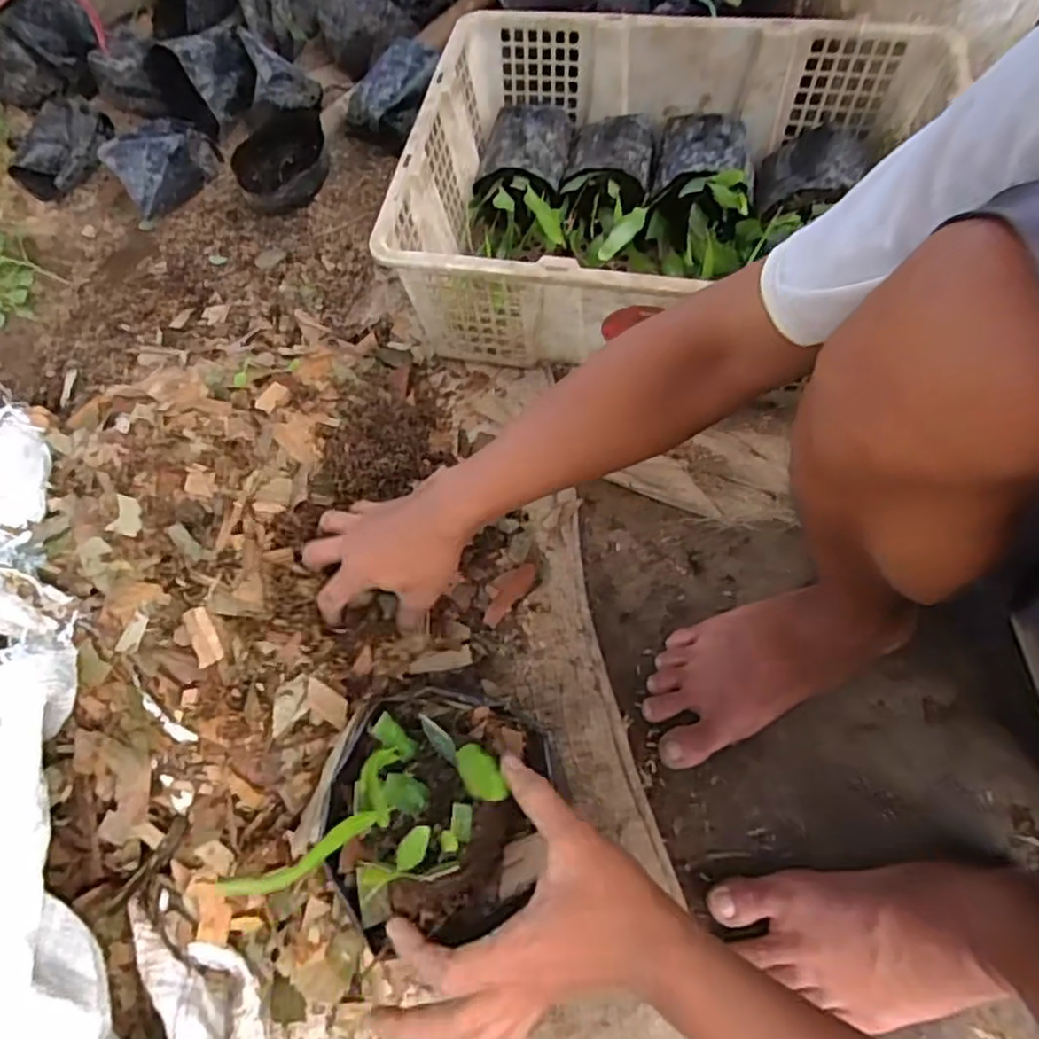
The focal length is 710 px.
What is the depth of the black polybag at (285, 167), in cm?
83.0
